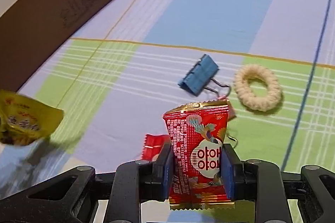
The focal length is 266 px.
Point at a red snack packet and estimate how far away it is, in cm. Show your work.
Location: (200, 146)
Edge pixels: (194, 102), (202, 207)
Apparent size = √((202 - 194)² + (207 - 102)²) = 105 px
Actual size ≈ 5.9 cm
Distance = focal length · actual size / apparent size = 266 · 5.9 / 105 = 14.9 cm
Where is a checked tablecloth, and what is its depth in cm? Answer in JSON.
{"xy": [233, 12], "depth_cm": 33.7}
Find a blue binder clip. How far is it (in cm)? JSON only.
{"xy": [199, 74], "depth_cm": 27.9}
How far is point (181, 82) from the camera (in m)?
0.284
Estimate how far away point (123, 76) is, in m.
0.329
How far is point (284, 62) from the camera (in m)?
0.271
